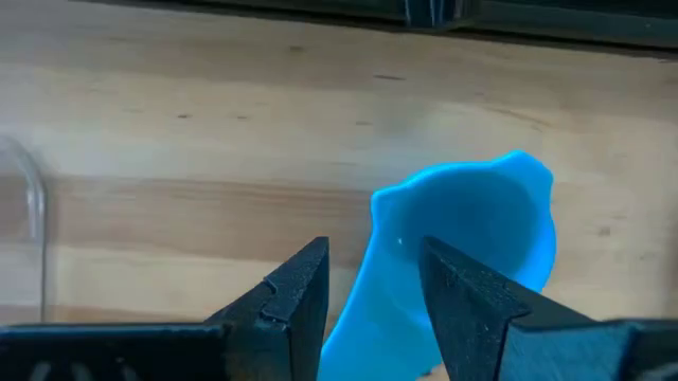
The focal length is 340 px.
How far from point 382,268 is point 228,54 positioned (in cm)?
10.2

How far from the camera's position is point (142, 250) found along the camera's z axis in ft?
0.47

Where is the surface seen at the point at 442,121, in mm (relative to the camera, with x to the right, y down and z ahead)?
(40, -29, 141)

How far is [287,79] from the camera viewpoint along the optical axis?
137 mm

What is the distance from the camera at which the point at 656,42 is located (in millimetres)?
133

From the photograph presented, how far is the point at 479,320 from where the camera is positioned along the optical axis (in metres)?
0.07

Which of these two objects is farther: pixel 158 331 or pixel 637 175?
pixel 637 175

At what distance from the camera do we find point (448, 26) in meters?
0.12

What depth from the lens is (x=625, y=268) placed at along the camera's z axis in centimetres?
15.3

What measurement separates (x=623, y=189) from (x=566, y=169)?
2.8cm

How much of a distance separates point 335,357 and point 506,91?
4.94 inches

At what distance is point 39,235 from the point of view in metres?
0.14

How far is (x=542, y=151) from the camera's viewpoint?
5.69 inches

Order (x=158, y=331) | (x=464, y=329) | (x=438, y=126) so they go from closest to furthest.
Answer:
(x=158, y=331) → (x=464, y=329) → (x=438, y=126)

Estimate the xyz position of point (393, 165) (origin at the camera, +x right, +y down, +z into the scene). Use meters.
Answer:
(0.020, -0.011, 0.143)

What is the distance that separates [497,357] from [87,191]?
0.16 metres

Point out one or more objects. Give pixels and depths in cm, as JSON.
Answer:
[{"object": "light blue cup", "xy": [473, 220], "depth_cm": 12.1}]

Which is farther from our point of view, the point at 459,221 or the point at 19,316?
the point at 19,316
